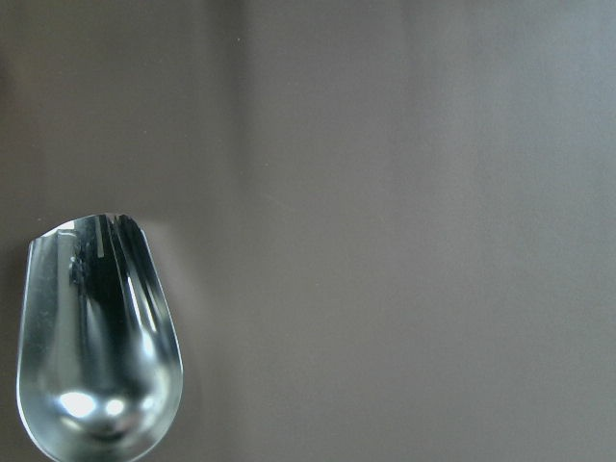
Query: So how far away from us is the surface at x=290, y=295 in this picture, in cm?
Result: ~29.6cm
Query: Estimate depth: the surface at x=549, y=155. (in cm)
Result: ~29.4cm
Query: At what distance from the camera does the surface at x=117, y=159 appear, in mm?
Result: ~284mm
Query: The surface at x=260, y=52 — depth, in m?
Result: ~0.282m
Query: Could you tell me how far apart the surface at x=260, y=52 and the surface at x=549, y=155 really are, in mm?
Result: ~200mm
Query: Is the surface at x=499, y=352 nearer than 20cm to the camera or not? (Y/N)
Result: N
